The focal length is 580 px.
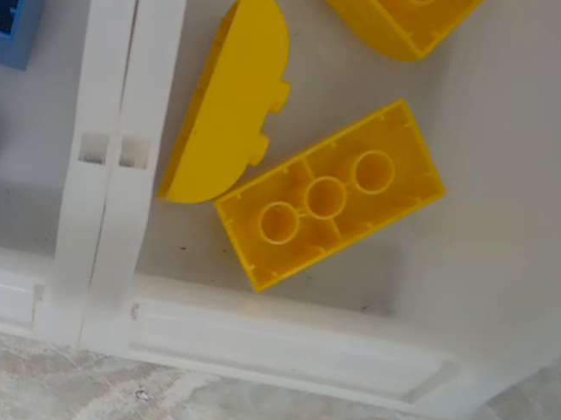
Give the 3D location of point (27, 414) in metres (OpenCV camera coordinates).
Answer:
(-0.093, 0.074, 0.202)

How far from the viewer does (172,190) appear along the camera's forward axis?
185 mm

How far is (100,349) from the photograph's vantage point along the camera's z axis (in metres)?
0.18

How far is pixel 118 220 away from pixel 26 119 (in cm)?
9.1

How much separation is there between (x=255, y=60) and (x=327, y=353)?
86 mm

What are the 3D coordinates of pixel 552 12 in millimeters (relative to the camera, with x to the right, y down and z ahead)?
(65, -47, 200)

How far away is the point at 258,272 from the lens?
0.21 metres

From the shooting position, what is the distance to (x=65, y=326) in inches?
6.65

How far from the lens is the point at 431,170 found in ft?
0.71

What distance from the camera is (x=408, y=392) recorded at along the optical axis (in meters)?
0.20

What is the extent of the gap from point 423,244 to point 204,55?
0.318 feet

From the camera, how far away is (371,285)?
0.779 ft

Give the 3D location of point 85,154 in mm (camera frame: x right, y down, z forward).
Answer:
(-45, -14, 136)

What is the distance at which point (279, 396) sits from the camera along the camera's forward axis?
0.23 m

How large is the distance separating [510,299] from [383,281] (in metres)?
0.06

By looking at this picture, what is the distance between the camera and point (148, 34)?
0.460 feet

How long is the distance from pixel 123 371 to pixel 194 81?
0.341ft

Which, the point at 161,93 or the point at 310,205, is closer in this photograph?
the point at 161,93

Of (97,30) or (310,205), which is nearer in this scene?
(97,30)

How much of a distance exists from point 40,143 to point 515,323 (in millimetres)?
154
